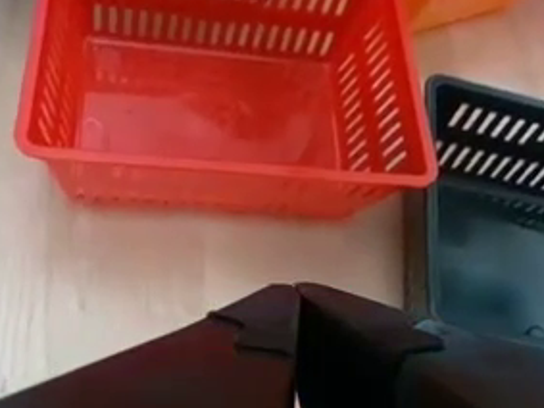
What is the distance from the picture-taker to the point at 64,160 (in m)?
0.215

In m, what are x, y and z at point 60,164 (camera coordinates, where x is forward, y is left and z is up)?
(0.223, 0.077, 0.014)

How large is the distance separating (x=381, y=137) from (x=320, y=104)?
0.184ft

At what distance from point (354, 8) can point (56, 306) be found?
0.624 ft

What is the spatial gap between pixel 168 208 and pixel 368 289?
9.5 centimetres

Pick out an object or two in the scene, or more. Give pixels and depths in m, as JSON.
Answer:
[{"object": "red basket", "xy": [223, 74], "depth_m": 0.313}]

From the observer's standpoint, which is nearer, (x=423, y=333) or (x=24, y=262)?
(x=423, y=333)

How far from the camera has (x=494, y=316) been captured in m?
0.285

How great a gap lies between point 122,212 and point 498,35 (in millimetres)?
255

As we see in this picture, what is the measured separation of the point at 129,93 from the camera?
29.3cm

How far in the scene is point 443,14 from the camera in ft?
1.122

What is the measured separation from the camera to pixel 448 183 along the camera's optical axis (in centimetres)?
31.3

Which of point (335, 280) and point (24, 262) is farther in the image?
point (335, 280)

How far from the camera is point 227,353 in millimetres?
62

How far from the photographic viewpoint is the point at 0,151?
0.866 ft

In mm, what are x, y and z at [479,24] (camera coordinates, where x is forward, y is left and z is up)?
(382, -125, 109)

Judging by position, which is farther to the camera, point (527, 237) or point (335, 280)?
point (527, 237)

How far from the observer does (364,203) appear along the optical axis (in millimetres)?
265
